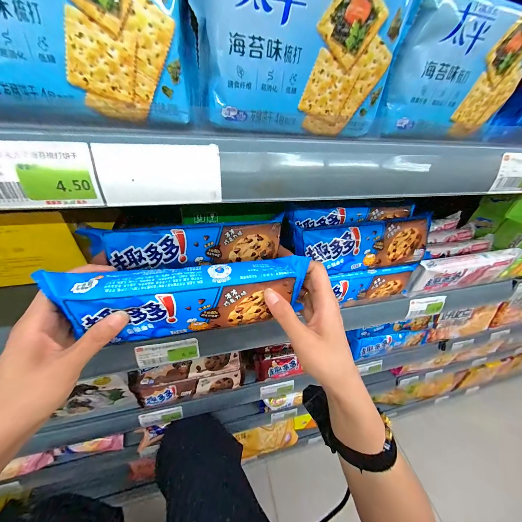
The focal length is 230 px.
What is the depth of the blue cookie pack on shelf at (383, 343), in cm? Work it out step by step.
Opposite edges: (350, 350), (427, 337)
True size ≈ 19.0 cm
Size in pixels = √((427 − 350)² + (350 − 337)²) = 78 px
Distance from the camera = focal length × true size ÷ size in pixels = 230 × 19.0 ÷ 78 = 56.0 cm
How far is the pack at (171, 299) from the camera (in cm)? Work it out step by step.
Opposite edges: (36, 285), (308, 268)
True size ≈ 27.5 cm
Size in pixels = √((308 − 36)² + (285 − 268)²) = 273 px
Distance from the camera = focal length × true size ÷ size in pixels = 230 × 27.5 ÷ 273 = 23.2 cm
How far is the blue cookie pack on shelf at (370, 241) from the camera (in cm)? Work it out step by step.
Opposite edges: (294, 253), (427, 238)
True size ≈ 19.9 cm
Size in pixels = √((427 − 294)² + (253 − 238)²) = 134 px
Distance from the camera = focal length × true size ÷ size in pixels = 230 × 19.9 ÷ 134 = 34.2 cm
